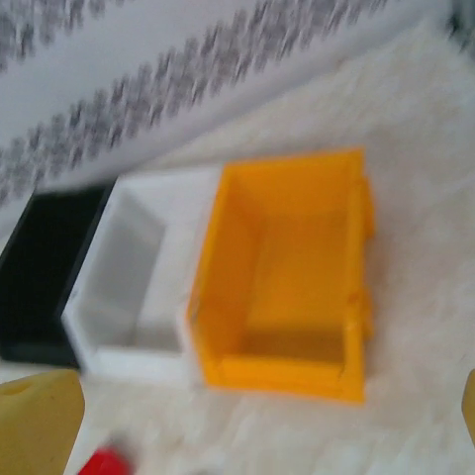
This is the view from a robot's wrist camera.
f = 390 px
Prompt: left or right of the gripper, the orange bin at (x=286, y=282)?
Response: Right

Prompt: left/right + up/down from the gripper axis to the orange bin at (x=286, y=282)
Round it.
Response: Right by 1 cm and down by 11 cm

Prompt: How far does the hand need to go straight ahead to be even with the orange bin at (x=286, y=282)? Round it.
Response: Approx. 23 cm

